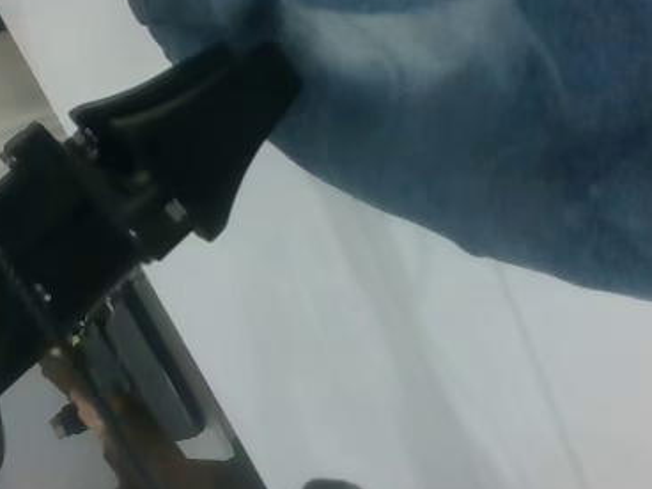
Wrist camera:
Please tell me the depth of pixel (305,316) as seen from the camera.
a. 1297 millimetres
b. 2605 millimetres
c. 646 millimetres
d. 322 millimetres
c

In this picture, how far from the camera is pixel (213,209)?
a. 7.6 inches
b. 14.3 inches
b

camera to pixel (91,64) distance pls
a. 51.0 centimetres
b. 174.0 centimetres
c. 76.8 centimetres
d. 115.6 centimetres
c

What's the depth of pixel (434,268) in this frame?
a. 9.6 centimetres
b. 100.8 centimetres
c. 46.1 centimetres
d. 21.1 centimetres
c

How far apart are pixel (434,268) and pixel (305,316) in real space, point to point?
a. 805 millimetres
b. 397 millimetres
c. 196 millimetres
c

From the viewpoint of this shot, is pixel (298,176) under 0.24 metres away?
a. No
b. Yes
a

